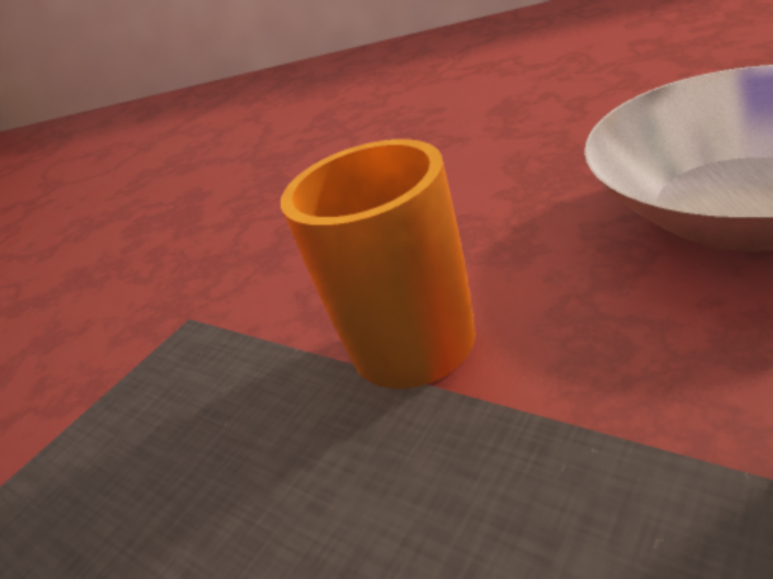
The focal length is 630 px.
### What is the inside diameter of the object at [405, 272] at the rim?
55 mm

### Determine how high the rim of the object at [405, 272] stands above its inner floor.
77 mm

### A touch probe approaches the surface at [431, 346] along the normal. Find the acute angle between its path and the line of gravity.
86 degrees

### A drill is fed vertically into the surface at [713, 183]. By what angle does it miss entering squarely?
0 degrees

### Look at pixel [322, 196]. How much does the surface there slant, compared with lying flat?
90 degrees

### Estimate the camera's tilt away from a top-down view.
55 degrees

